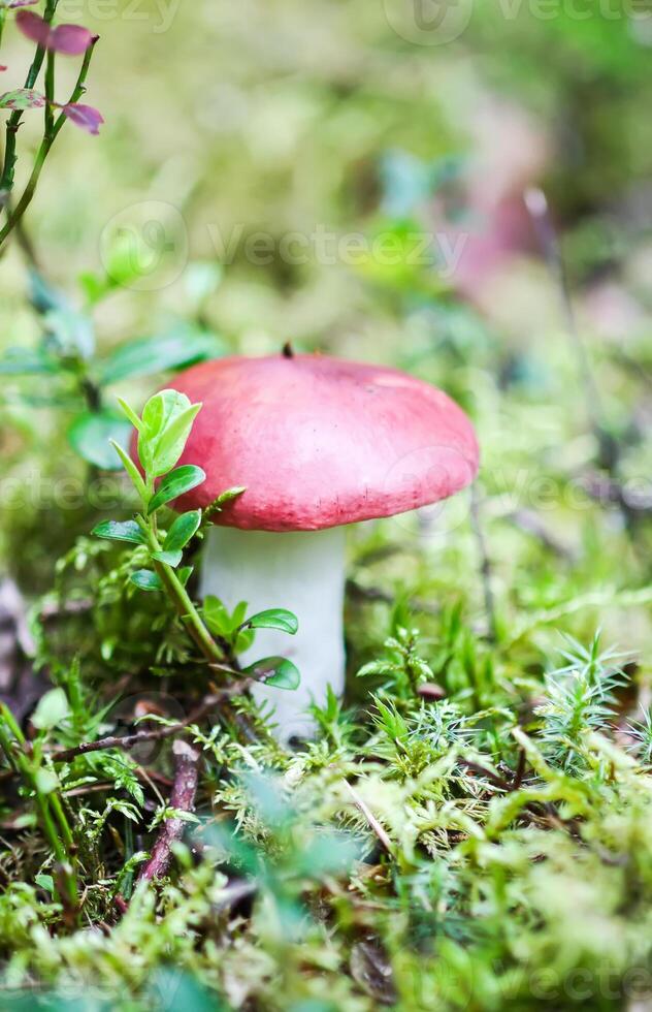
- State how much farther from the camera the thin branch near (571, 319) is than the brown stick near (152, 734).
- approx. 10.9 cm
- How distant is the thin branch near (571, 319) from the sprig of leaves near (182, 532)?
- approx. 14.7 cm
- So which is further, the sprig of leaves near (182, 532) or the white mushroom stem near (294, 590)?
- the white mushroom stem
